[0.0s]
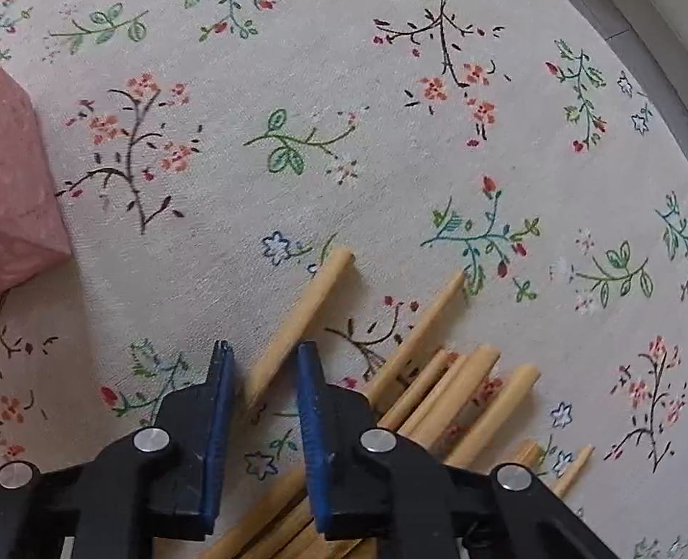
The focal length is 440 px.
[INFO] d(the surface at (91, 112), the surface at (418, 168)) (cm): 11.2
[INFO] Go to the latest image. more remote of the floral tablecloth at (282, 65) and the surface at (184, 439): floral tablecloth at (282, 65)
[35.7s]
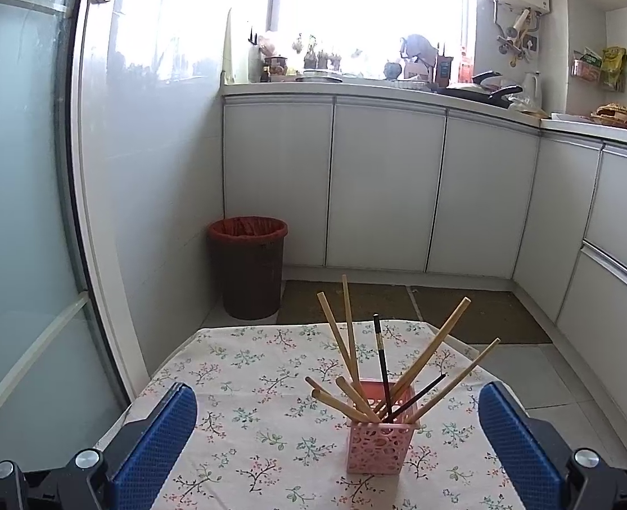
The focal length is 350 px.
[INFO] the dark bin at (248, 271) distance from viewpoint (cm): 107.4
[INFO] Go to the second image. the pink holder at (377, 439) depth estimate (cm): 32.4
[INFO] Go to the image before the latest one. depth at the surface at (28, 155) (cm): 10.4
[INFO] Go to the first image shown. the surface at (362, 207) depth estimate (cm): 13.4
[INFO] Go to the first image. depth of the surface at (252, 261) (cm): 12.8
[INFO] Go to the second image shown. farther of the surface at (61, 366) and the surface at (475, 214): surface at (475, 214)
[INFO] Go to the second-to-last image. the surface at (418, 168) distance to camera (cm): 13.9
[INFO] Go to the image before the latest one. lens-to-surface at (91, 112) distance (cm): 12.5
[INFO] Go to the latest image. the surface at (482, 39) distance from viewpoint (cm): 140.8
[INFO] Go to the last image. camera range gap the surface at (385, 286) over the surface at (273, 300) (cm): 20.4
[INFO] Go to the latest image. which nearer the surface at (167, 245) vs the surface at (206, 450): surface at (206, 450)
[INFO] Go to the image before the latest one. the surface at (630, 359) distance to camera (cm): 14.3
